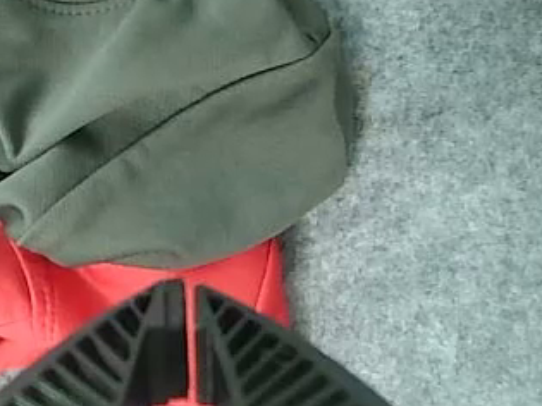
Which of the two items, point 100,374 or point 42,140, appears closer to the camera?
point 100,374

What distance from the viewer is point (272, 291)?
0.25m

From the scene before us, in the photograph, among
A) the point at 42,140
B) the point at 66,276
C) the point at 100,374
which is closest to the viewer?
the point at 100,374

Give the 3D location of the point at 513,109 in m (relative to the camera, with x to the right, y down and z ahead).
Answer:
(0.078, -0.030, 0.254)

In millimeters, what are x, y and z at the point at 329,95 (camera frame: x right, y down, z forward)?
(18, -33, 235)

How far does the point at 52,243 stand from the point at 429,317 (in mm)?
125

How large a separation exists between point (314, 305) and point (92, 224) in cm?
8.6

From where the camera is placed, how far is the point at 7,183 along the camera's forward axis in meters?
0.22

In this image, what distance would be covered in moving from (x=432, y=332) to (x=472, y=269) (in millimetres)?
25

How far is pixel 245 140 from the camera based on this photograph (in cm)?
23.9

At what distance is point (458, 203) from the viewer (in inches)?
10.18

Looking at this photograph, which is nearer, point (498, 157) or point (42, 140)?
point (42, 140)

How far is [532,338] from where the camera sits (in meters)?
0.26

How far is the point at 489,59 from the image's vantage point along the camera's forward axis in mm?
253

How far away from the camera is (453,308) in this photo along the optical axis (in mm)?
261

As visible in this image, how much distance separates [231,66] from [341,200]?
2.42 inches

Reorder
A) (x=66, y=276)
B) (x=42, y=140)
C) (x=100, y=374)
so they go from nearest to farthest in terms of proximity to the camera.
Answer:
1. (x=100, y=374)
2. (x=42, y=140)
3. (x=66, y=276)

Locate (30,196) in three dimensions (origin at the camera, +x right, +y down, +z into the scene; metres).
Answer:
(-0.067, -0.002, 0.215)

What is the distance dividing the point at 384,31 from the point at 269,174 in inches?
2.52

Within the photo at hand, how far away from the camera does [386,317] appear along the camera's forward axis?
0.26 m

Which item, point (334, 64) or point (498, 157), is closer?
point (334, 64)

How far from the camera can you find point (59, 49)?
222 millimetres

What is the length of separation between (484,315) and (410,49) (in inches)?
3.57
